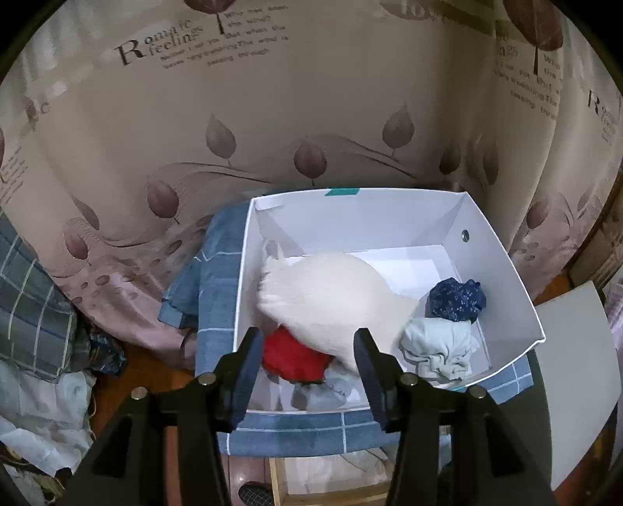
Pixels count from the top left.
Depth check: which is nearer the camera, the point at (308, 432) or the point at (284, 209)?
the point at (308, 432)
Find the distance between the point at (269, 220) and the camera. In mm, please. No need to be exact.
approximately 293 mm
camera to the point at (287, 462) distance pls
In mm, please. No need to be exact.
approximately 349 mm
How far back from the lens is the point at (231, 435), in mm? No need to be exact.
approximately 208 mm
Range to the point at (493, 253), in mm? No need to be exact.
approximately 230 mm
